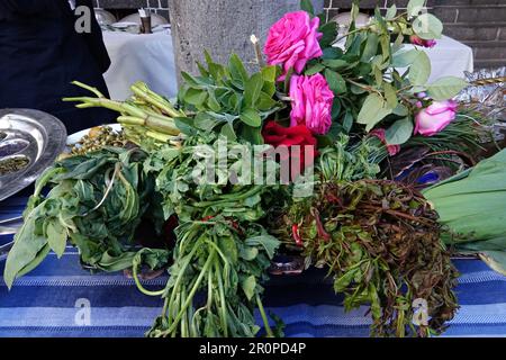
distance from the magenta rose at (294, 42) to the red rose at (290, 141) - 6in
the bundle of greens at (211, 239) compared to pixel (346, 115), nearer - the bundle of greens at (211, 239)
distance from camera to the magenta rose at (294, 42) - 34in
pixel (97, 160) depth (from camera) - 34in
the red rose at (290, 141) z distance from camera - 34in
